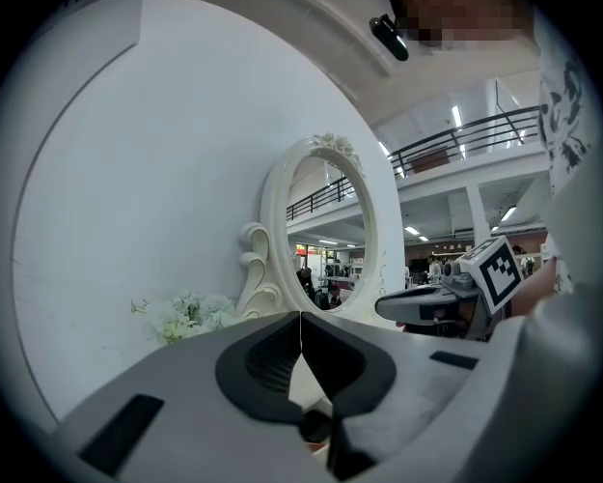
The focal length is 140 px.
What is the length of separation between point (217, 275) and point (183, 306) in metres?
0.106

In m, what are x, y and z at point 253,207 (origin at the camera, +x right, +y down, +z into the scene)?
(-0.120, -0.085, 0.347)

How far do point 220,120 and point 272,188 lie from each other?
259mm

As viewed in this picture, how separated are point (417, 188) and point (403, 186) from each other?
286mm

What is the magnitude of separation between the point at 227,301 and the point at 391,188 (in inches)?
49.34

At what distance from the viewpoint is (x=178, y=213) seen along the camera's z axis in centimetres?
24.9

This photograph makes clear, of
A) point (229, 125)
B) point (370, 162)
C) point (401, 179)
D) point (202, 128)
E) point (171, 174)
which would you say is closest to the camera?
point (171, 174)

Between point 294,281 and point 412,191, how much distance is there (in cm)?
332.6

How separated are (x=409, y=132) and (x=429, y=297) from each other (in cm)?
535.6

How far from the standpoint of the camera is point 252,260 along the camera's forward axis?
277mm

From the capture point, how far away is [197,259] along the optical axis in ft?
0.871

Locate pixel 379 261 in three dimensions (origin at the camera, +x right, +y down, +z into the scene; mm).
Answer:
(345, 87, 597)

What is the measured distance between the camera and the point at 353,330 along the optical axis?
76 mm

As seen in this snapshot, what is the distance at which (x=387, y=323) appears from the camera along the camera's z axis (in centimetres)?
54.3

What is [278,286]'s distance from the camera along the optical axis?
0.313 m

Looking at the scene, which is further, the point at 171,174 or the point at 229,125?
the point at 229,125

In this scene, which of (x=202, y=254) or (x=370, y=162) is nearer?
(x=202, y=254)

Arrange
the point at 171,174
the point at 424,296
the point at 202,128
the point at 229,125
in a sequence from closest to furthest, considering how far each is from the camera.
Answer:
the point at 424,296 < the point at 171,174 < the point at 202,128 < the point at 229,125

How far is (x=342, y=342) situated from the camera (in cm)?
6.5

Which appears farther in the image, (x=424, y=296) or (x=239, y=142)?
(x=239, y=142)

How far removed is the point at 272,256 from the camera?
306 millimetres

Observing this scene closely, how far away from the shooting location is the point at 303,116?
48.1cm

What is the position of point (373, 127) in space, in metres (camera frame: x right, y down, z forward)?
(2.181, -3.441, 3.464)
